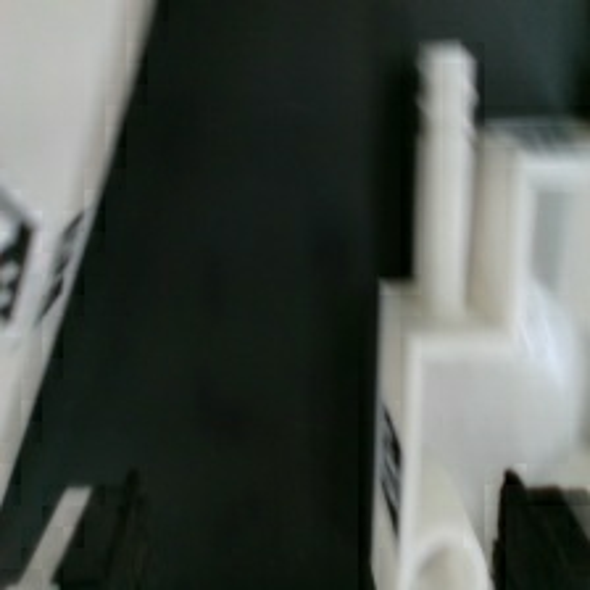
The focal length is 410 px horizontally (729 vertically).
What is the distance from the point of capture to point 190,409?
158 mm

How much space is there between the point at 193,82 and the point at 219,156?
0.61 inches

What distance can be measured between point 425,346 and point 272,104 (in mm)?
67

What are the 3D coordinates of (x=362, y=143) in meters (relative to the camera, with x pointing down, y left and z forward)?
(-0.029, -0.022, 0.144)

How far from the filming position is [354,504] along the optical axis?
6.77 inches

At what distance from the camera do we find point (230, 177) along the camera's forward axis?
0.143 meters

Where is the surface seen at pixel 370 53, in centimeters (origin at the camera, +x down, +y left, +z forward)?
(-4.4, -2.4, 13.9)

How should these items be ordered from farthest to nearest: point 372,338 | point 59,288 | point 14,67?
1. point 372,338
2. point 59,288
3. point 14,67

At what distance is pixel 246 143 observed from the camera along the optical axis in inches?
5.55

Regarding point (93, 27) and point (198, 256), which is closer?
point (93, 27)

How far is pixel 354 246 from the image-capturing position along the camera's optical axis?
0.151 metres

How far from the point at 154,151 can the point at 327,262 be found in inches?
2.50

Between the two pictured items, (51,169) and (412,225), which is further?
(412,225)

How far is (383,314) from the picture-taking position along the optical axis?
156mm

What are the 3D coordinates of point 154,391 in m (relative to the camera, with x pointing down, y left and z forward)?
(0.021, 0.054, 0.155)

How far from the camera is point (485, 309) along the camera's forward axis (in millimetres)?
143

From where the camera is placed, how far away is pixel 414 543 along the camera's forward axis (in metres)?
0.147

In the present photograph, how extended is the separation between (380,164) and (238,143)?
5.0cm

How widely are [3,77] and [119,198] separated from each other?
0.041m

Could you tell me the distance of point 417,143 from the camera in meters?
0.146

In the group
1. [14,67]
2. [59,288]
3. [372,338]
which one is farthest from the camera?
[372,338]

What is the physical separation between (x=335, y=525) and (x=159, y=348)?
82mm

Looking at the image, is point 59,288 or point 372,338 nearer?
point 59,288
